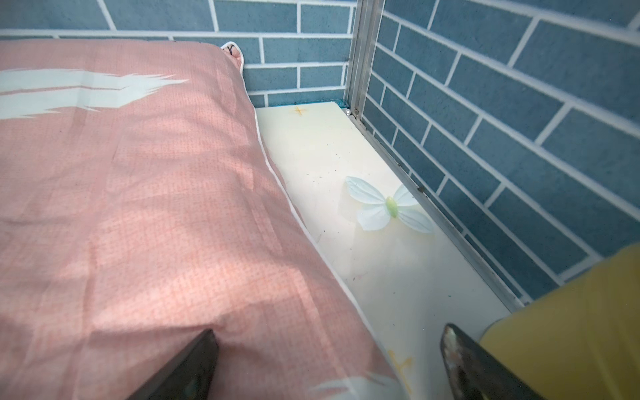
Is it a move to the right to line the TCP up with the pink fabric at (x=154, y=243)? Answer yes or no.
no
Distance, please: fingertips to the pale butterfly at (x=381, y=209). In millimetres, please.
about 201 mm
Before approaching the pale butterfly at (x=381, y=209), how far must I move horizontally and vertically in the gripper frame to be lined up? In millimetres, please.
right by 73 mm / down by 40 mm
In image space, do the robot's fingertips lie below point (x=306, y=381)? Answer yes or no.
no
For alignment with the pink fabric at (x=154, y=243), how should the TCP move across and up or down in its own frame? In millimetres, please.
left by 83 mm / up by 22 mm
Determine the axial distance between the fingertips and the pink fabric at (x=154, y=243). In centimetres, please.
about 2.8 cm
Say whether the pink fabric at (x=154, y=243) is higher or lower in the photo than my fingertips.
higher
